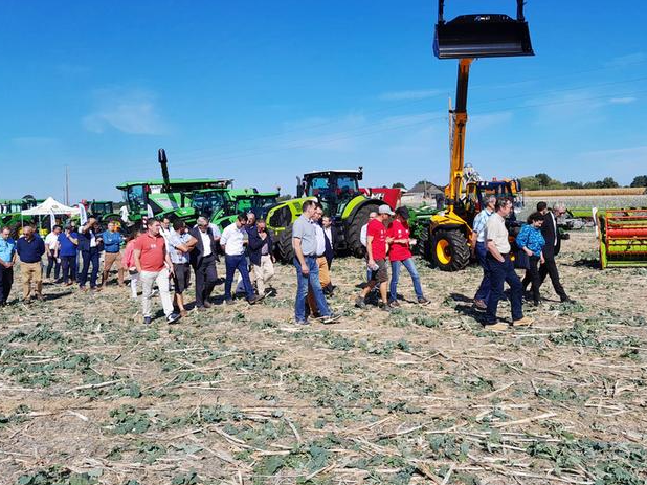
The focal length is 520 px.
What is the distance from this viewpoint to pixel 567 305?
874cm

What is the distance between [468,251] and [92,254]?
30.7ft

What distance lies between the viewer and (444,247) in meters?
13.1

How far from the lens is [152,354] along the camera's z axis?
7.12m

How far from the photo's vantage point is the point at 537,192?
3767cm

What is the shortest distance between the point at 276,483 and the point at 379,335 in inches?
155

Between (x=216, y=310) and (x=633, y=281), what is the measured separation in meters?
8.66

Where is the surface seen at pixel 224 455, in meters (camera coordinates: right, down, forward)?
(-0.79, 1.69, 4.23)

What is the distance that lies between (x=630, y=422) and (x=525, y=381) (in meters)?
1.19

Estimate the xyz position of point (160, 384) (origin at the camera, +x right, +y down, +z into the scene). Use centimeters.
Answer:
(-181, 159, 592)

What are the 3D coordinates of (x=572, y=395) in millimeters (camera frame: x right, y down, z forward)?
(2437, 1497, 5038)

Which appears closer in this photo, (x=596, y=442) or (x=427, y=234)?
(x=596, y=442)

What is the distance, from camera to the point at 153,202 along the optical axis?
21.8 m

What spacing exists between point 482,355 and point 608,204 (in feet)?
87.6

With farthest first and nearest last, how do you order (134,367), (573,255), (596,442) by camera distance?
(573,255) → (134,367) → (596,442)

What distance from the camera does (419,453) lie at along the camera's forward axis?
13.5 feet

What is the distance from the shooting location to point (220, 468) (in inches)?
158

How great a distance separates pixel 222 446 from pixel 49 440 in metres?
1.56

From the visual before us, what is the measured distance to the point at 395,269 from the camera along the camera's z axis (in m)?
9.10

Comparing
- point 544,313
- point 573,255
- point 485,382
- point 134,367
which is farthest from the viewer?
point 573,255

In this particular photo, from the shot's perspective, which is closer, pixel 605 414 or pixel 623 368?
pixel 605 414

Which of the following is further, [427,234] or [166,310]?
[427,234]

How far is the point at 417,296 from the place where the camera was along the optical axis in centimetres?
951
